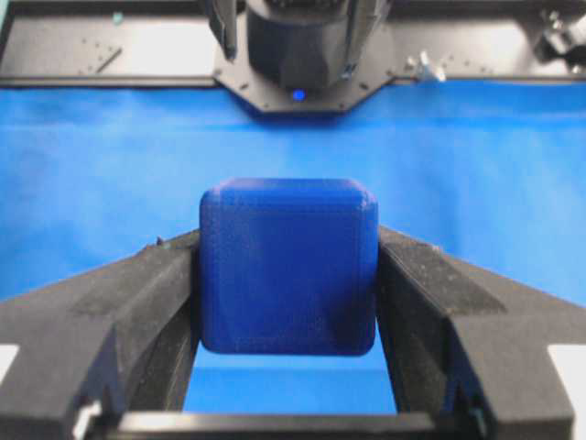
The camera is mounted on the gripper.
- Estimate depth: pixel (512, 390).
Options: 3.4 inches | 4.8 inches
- 3.4 inches
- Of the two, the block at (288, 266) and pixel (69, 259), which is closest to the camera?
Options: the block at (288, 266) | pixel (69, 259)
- the block at (288, 266)
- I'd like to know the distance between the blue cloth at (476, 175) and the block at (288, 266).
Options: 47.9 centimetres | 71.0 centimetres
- 47.9 centimetres
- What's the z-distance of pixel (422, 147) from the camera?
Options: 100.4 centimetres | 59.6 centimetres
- 59.6 centimetres
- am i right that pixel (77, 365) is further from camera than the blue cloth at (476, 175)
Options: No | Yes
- No
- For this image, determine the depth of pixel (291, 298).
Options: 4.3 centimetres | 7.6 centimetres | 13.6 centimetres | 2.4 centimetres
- 13.6 centimetres
